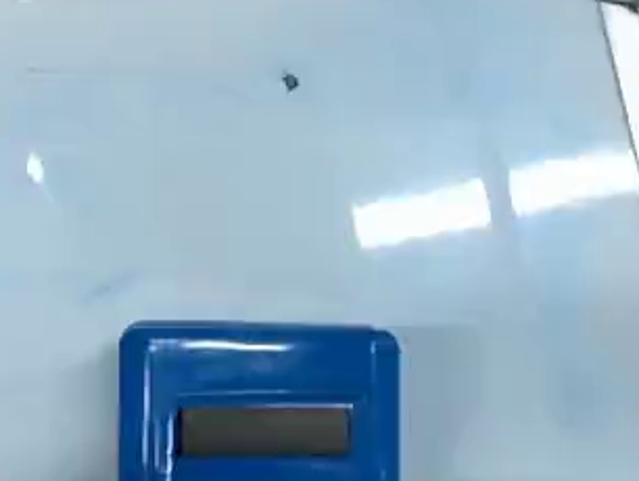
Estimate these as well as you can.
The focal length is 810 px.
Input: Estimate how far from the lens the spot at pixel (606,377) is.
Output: 18.2 cm
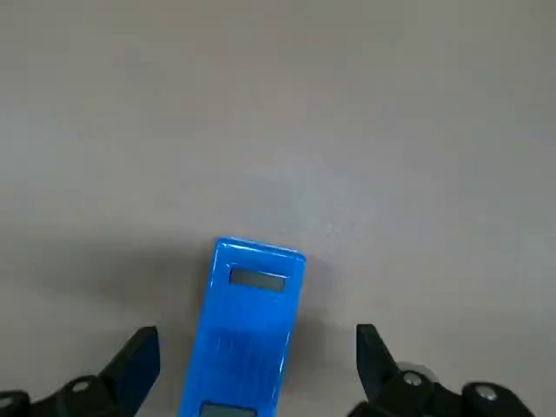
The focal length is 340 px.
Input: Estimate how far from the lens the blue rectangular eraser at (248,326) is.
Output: 18.2 cm
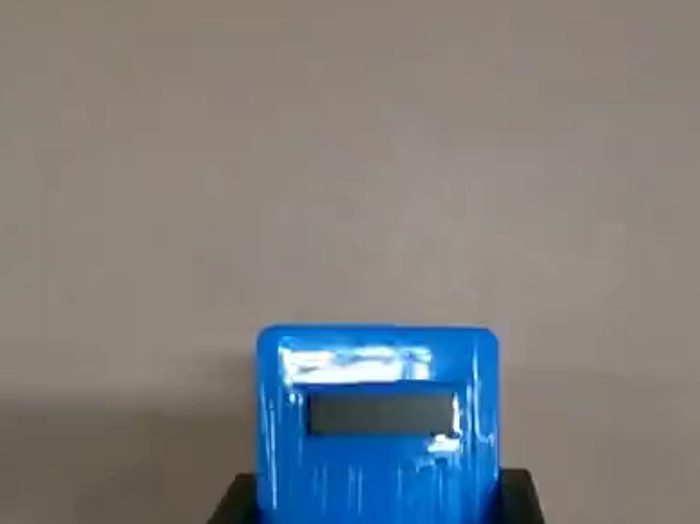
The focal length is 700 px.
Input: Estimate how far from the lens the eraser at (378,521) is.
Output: 14.0 cm
